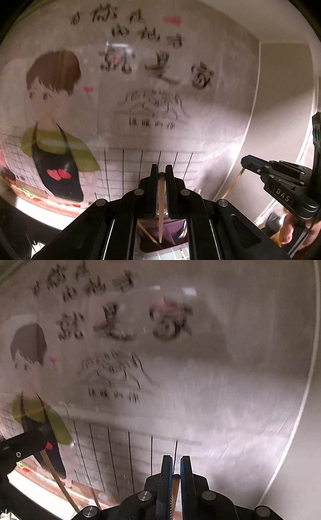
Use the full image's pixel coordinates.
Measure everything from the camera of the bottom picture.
> How much farther away does the spot at pixel (176,327) sit than the spot at pixel (211,497)? Round it.
Around 15 cm
> Quick sanity check: the spot at pixel (69,294) more than 18 cm out from the camera?
Yes
> Is the spot at pixel (133,418) more than 13 cm from where the picture was taken?
Yes
> Is it the spot at pixel (98,339) or the spot at pixel (58,383) that's farther from the camera?
The spot at pixel (58,383)
